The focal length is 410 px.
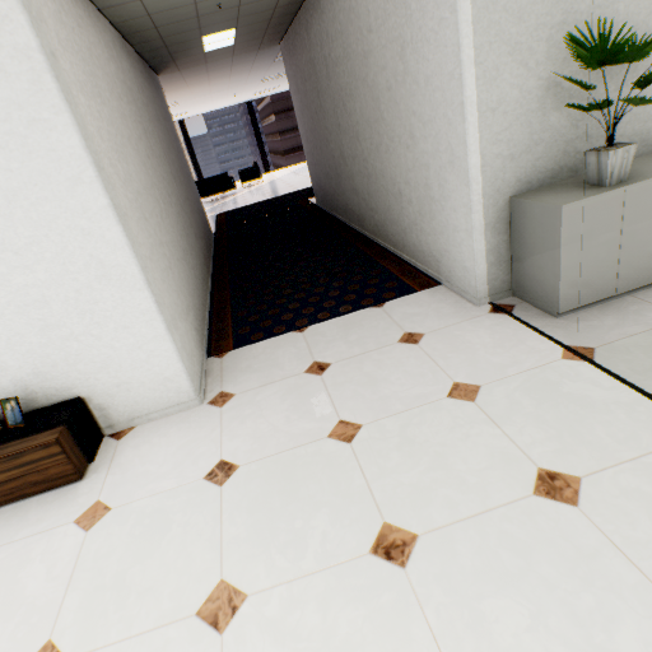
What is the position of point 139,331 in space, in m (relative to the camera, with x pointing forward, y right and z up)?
(2.66, -1.25, -0.04)

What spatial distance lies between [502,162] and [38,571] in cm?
370

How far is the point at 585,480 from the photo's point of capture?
1828 millimetres

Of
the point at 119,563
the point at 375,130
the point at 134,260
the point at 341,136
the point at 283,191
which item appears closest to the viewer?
the point at 119,563

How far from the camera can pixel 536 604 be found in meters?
1.46

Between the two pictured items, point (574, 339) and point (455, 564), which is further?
point (574, 339)

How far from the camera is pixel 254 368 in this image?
3270 mm

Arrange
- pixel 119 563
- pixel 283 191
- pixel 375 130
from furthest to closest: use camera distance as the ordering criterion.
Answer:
1. pixel 283 191
2. pixel 375 130
3. pixel 119 563

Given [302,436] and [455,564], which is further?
[302,436]

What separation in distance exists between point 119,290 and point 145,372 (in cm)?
61

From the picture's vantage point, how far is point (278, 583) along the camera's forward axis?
1.69m

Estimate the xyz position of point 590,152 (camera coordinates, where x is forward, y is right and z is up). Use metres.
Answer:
(2.71, 1.69, 1.12)

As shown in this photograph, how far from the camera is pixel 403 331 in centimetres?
327

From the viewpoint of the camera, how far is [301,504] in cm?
201

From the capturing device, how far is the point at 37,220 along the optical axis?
2.25m

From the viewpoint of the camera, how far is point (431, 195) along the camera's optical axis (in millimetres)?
3555

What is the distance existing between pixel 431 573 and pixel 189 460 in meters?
1.52

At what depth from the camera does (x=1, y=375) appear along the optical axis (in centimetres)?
255

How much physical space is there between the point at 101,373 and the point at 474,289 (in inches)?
113

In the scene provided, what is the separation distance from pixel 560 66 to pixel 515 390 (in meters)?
2.15

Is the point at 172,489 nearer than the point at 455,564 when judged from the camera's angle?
No

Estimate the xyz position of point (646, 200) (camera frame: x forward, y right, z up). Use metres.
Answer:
(2.72, 2.03, 0.80)

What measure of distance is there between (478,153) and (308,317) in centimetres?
193
